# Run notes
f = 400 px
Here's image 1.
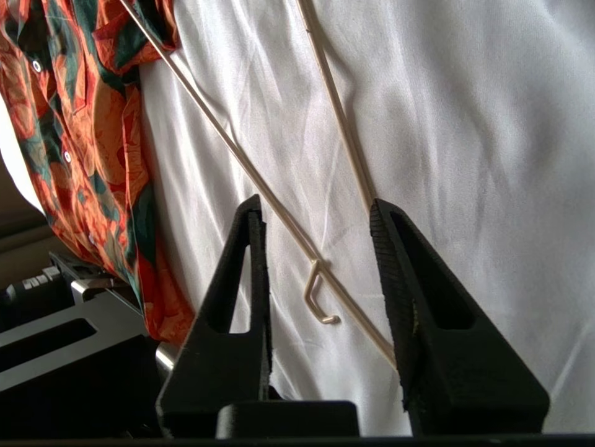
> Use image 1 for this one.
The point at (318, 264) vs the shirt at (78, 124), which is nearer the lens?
The point at (318, 264).
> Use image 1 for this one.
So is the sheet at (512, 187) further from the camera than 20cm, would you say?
No.
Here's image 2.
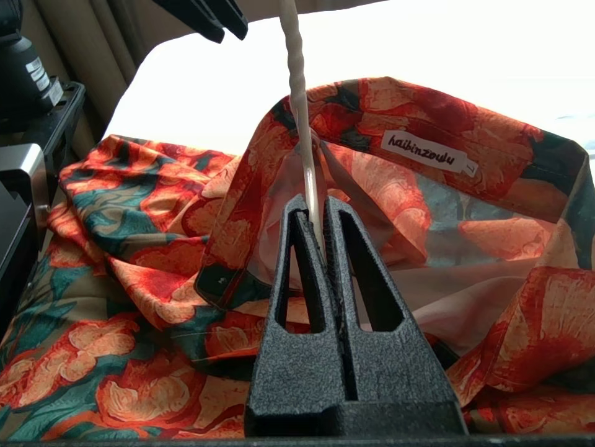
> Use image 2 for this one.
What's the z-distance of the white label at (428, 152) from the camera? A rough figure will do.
22cm.
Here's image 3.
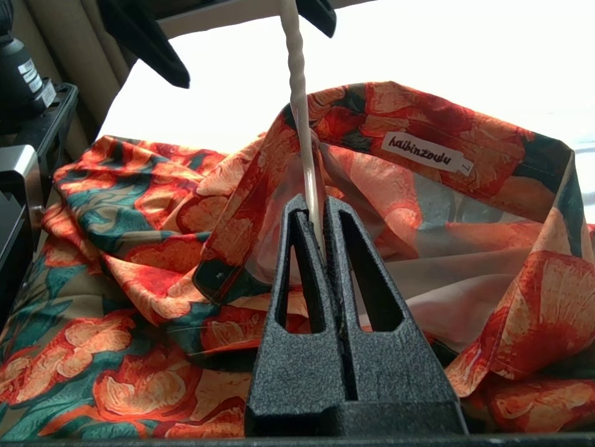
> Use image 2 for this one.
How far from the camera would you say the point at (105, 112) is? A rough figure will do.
156cm.
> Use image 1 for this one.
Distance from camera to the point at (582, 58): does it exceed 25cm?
No.
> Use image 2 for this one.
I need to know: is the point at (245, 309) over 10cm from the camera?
Yes.
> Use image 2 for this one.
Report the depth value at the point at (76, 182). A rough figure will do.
44cm.
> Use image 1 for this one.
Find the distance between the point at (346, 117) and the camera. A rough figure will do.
16cm.
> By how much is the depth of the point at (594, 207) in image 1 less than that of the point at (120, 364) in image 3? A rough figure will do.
14cm.
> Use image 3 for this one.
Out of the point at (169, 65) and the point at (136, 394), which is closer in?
The point at (169, 65).
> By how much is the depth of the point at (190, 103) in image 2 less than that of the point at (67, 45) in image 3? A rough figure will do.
85cm.
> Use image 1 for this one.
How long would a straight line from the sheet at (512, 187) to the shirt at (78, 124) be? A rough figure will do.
41cm.
